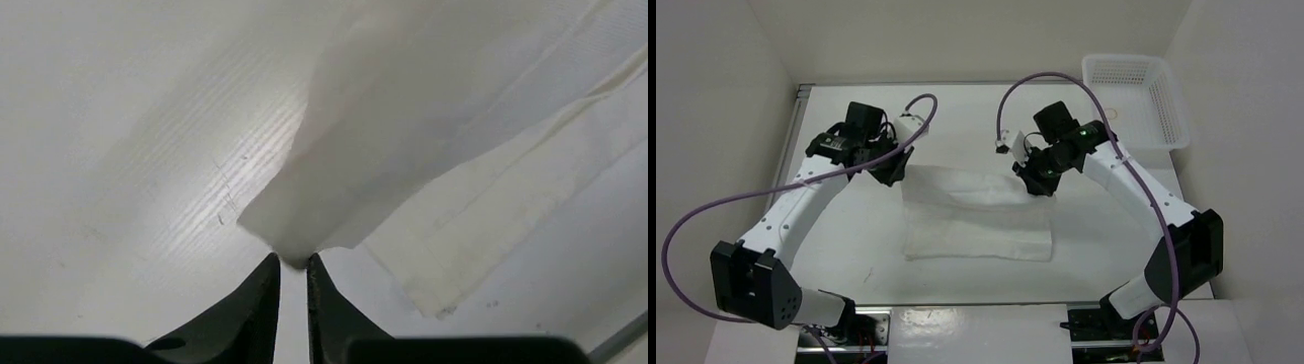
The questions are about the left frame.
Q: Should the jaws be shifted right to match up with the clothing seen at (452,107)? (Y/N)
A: Y
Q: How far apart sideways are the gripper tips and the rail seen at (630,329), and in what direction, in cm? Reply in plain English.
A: Taken left-right from the claw, the rail seen at (630,329) is located 24.6 centimetres to the right.
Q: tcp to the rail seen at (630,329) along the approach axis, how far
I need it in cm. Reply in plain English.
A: To be level with the rail seen at (630,329), the gripper must still advance 5.6 centimetres.
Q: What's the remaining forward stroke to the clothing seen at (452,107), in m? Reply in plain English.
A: Along the gripper's pointing direction, the clothing seen at (452,107) lies ahead of the fingertips by 0.148 metres.
